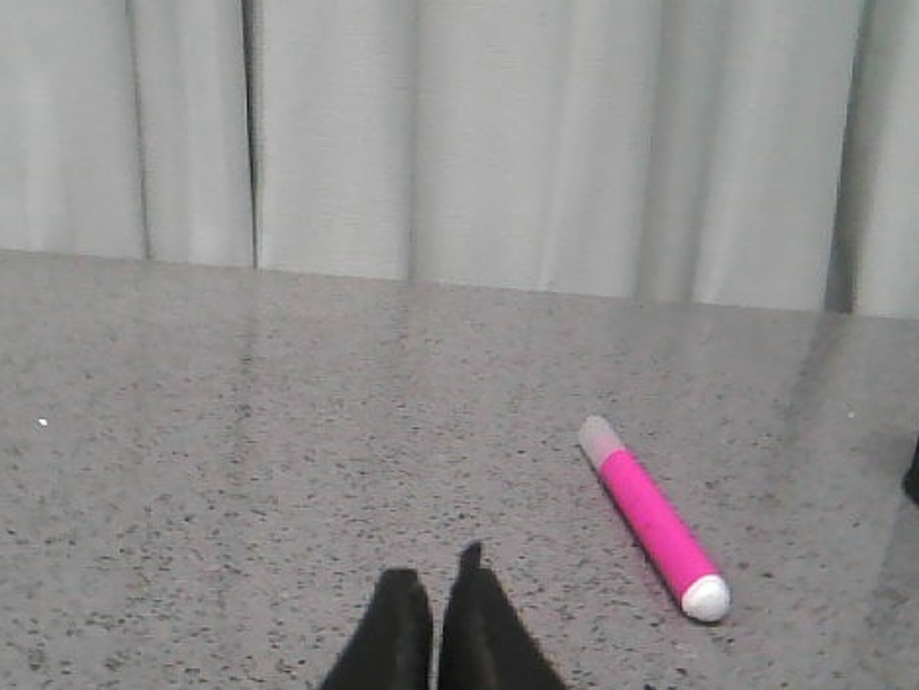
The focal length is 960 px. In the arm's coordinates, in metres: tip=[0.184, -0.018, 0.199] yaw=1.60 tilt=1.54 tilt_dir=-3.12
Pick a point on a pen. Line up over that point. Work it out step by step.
Pen: at (694, 579)
Where the gripper would land: below the image
Error right in the image ≈ 0.095 m
Error up in the image ≈ 0.160 m
Image right, in the arm's axes = (cos(yaw), sin(yaw)) = (cos(1.60), sin(1.60)) = (-0.029, 1.000)
Image up, in the arm's axes = (-sin(yaw), cos(yaw)) = (-1.000, -0.029)
Move = error right × image right + error up × image up = 0.095 × (-0.029, 1.000) + 0.160 × (-1.000, -0.029) = (-0.163, 0.090) m
Target = tip + move = (0.184, -0.018) + (-0.163, 0.090) = (0.021, 0.072) m
Distance to move = √((-0.163)² + 0.090²) = 0.186 m
Lined up already (within 0.02 m)? 0.186 ≥ 0.02, so no
